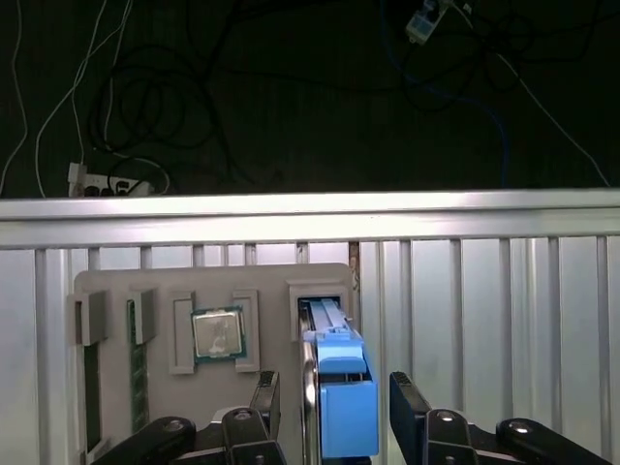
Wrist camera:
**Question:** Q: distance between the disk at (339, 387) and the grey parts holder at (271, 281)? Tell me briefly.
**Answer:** About 15.6 cm apart.

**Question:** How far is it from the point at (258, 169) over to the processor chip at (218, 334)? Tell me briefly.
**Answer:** I get 88.4 cm.

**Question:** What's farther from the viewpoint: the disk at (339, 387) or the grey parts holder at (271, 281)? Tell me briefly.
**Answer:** The grey parts holder is further away.

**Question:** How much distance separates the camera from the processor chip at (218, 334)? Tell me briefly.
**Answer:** Somewhere near 27.2 cm.

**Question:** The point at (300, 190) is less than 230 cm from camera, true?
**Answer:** yes

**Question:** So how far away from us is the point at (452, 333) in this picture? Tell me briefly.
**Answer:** Maybe 29.8 cm.

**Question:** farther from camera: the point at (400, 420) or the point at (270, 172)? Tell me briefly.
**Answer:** The point at (270, 172) is deeper.

